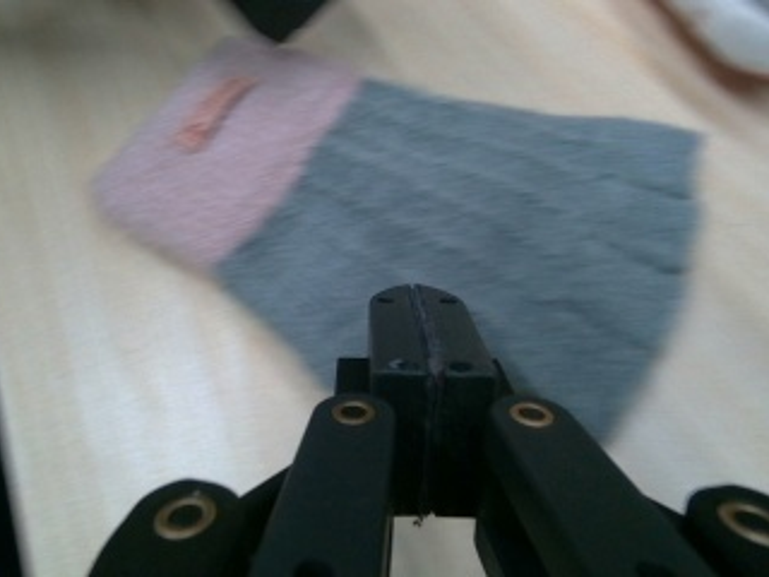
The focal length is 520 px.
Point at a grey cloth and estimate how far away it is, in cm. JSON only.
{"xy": [520, 210], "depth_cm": 14.9}
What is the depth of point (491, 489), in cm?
7.1
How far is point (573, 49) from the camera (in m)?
0.17
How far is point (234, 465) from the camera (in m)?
0.13
